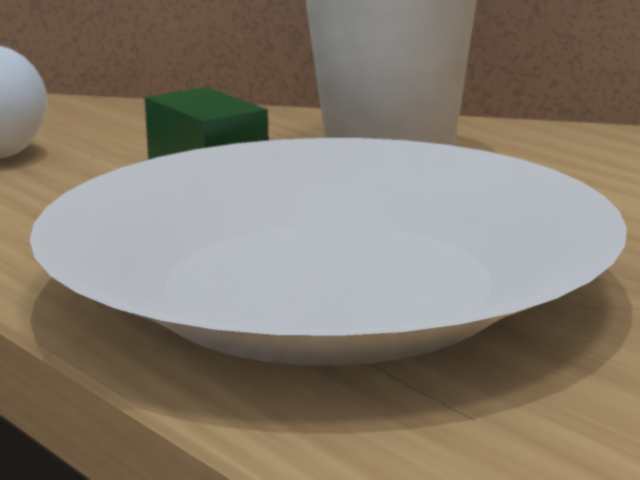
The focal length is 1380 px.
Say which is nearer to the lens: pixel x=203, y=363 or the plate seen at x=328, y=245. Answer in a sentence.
The nearer to the camera, of pixel x=203, y=363 and the plate seen at x=328, y=245, is pixel x=203, y=363.

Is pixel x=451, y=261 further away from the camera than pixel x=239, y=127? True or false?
False.

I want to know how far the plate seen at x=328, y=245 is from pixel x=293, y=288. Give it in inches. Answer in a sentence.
In the real scene, the plate seen at x=328, y=245 and pixel x=293, y=288 are separated by 1.4 in, point to point.

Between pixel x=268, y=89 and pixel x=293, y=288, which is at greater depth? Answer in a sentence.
Checking pixel x=268, y=89 against pixel x=293, y=288, the farther from the camera turns out to be pixel x=268, y=89.

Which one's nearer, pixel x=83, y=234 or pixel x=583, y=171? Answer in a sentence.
In the comparison between pixel x=83, y=234 and pixel x=583, y=171, the closer to the camera is pixel x=83, y=234.

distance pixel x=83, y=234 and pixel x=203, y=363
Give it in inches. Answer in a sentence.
The distance separating pixel x=83, y=234 and pixel x=203, y=363 is roughly 2.5 in.

